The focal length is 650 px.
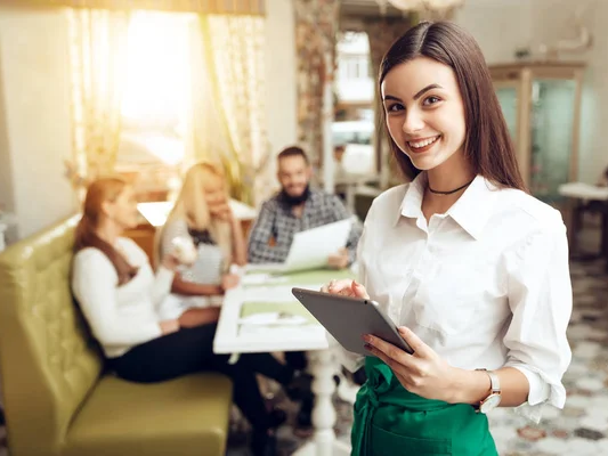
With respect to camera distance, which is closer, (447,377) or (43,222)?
(447,377)

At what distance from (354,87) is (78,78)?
14.9 ft

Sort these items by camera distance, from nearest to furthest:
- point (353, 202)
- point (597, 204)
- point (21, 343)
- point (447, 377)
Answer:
point (447, 377) → point (21, 343) → point (597, 204) → point (353, 202)

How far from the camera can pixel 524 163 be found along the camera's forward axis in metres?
6.49

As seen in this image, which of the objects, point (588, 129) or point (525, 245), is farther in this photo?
point (588, 129)

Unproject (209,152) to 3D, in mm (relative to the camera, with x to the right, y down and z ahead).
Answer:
(-688, -552, 4727)

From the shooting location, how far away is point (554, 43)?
22.0 ft

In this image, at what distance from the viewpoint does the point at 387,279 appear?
3.80 ft

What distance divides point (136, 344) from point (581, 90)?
5418 mm

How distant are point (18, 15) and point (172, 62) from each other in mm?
1061

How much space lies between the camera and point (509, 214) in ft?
3.50

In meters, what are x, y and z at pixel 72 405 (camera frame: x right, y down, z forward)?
(-0.82, 0.63, 2.31)

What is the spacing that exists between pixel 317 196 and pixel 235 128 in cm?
126

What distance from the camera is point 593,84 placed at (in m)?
6.43

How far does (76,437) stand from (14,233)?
7.24ft

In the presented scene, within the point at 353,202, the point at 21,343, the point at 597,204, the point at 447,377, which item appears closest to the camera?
the point at 447,377

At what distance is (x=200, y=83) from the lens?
463 centimetres

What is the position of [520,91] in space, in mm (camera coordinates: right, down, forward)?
(2123, -1335, 6317)

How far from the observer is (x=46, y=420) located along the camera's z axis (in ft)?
7.16

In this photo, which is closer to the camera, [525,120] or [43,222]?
[43,222]

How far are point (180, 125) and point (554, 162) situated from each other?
4.04 metres

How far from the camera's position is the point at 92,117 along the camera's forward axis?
416cm

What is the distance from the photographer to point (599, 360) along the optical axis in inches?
150
